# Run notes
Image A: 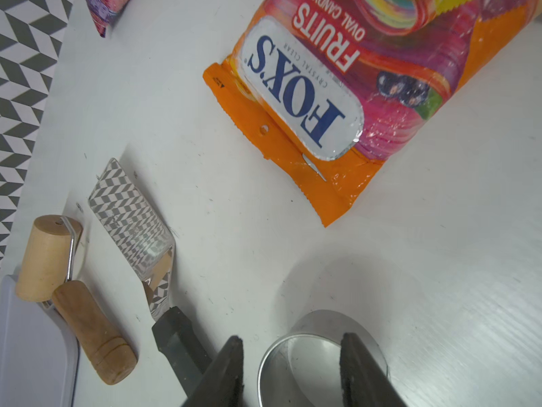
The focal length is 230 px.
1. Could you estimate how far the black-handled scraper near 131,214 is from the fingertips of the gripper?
18 centimetres.
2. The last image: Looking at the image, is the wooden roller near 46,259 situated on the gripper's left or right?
Left.
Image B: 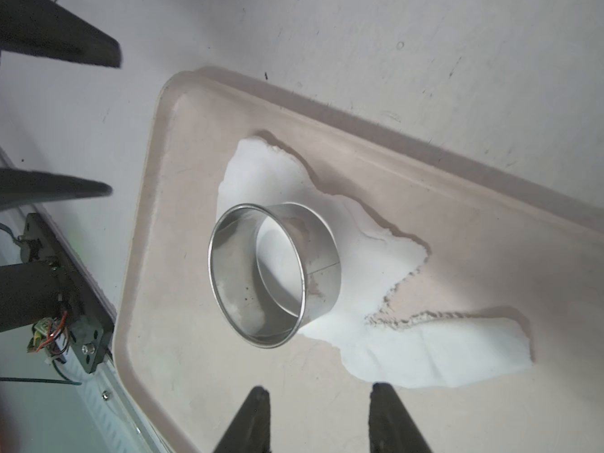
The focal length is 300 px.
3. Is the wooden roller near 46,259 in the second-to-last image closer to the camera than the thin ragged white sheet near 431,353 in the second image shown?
No.
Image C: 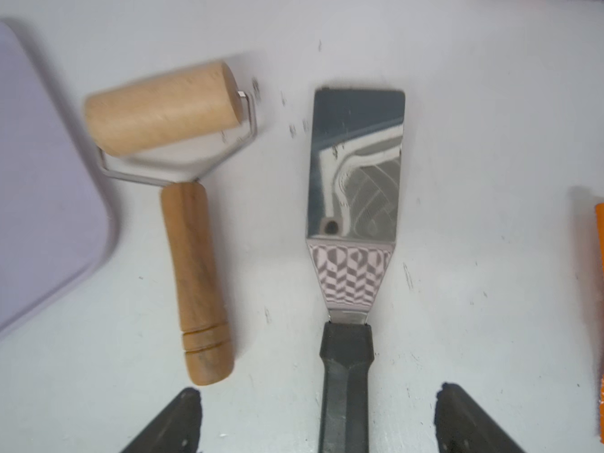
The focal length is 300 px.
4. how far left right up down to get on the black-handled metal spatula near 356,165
4 centimetres right and 3 centimetres up.
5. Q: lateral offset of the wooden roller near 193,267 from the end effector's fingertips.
7 centimetres left.
